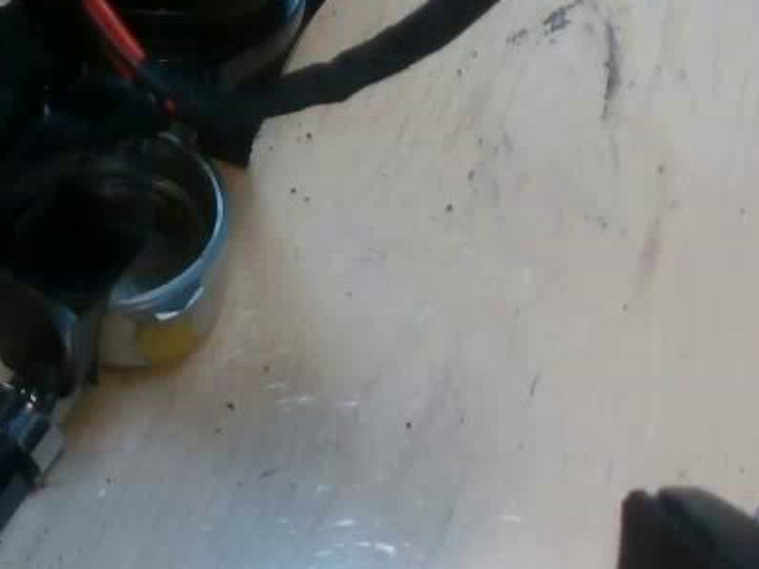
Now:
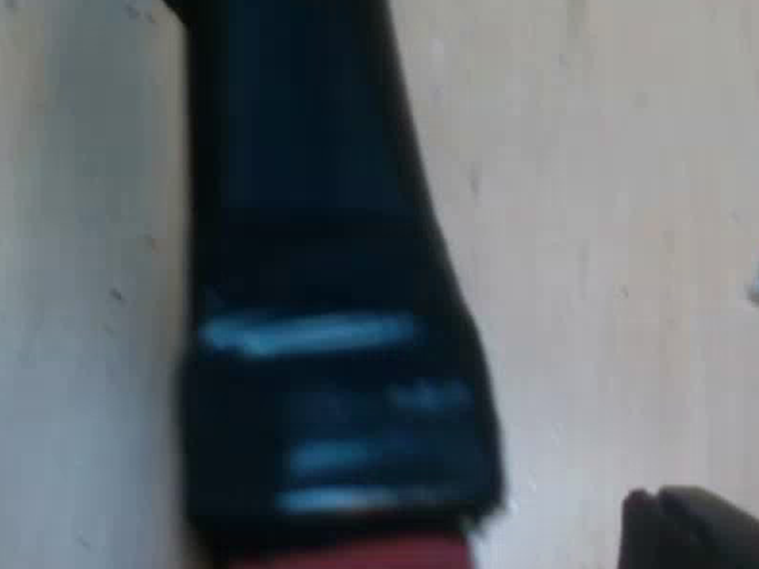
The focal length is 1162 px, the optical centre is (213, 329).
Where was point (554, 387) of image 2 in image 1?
[563, 567]
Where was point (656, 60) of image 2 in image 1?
[703, 326]
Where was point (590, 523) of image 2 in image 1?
out of view
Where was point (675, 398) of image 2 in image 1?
out of view
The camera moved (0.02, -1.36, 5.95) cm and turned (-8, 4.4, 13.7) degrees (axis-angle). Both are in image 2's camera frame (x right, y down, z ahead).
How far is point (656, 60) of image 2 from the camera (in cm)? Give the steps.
Match in image 1: (703, 326)
Lens distortion: small
With the camera's turn undone = (703, 326) rotated by (8, -4.4, -13.7) degrees = (575, 62)
Shift in x = 575 − 656 = -81 px
Pixels from centre = 575 − 213 = 362 px
Depth = (focal length × move right − pixels from centre × move ahead) / shift = (1162 × 0.02 − 362 × 5.95) / (-81) = (23.24 − 2153.9) / (-81) = -2130.66 / (-81) = 26.3 cm
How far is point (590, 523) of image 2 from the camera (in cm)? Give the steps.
Match in image 1: out of view, so can't triangulate
Estimated depth ≈ 23.6 cm
